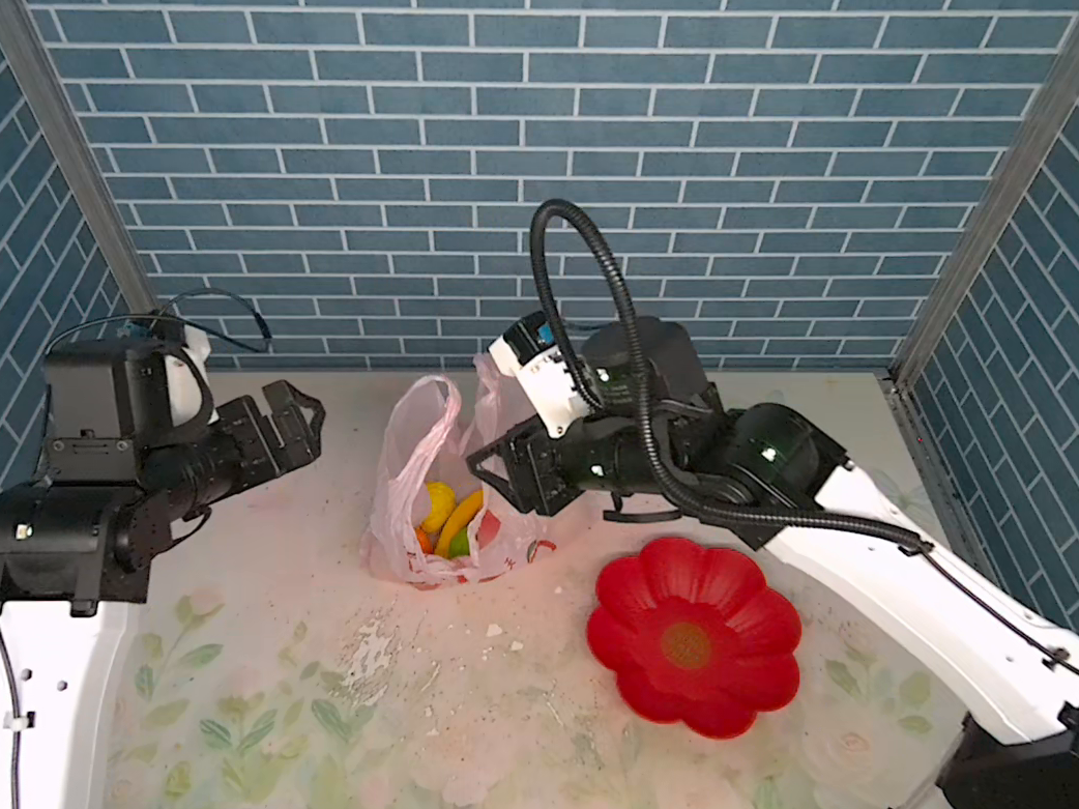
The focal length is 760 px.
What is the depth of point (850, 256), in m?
1.10
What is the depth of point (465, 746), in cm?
86.1
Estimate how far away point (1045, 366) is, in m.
0.95
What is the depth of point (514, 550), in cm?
89.6
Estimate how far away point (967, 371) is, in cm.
112.5
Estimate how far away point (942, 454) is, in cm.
118.7
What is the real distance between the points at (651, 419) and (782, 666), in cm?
53.4
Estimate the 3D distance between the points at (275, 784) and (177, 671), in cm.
19.2
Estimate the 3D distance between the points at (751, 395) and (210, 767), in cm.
91.3
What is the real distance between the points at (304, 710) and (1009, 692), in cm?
71.8
